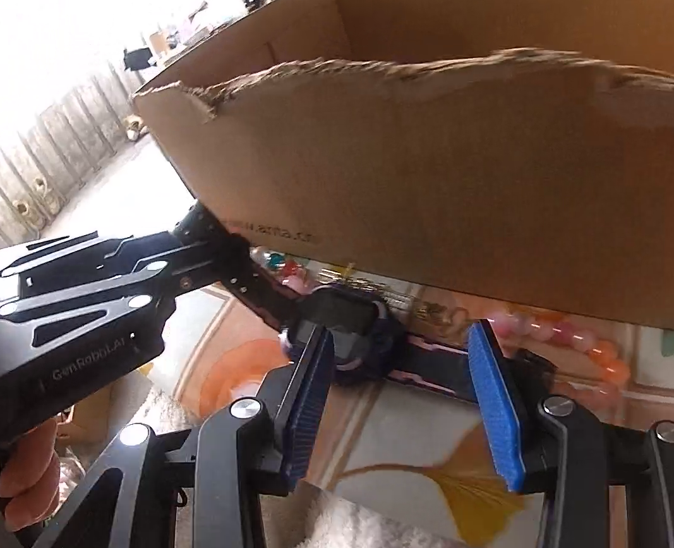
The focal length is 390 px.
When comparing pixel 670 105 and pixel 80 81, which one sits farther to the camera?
pixel 80 81

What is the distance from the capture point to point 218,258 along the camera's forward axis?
0.158 meters

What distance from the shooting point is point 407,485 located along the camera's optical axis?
12.8cm

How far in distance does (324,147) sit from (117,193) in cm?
196.6

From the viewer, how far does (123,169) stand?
6.216 feet

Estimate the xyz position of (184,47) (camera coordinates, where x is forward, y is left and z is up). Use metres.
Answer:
(1.353, 0.687, 0.922)

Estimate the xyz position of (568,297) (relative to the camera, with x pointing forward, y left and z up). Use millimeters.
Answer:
(131, -89, -11)

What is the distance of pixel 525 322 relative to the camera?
148mm

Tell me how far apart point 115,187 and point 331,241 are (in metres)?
2.022

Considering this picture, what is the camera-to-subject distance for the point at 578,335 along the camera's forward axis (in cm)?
13.5

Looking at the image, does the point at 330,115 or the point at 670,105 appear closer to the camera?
the point at 670,105

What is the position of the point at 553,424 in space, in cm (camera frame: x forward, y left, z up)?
(6.9, -4.4, -3.3)

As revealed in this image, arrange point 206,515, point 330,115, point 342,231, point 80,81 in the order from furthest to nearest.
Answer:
point 80,81 → point 342,231 → point 330,115 → point 206,515

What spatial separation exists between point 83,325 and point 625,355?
19.2cm

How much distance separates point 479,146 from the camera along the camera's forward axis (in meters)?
0.095

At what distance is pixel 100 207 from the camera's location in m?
1.696

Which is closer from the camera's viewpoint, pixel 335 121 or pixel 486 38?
pixel 335 121

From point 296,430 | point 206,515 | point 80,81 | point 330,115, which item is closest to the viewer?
point 206,515

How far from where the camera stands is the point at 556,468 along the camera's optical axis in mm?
61

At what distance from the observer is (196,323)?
0.219 metres

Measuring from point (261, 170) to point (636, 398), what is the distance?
0.179m

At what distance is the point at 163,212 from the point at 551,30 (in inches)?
55.93

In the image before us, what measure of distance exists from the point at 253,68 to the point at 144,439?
0.790 ft
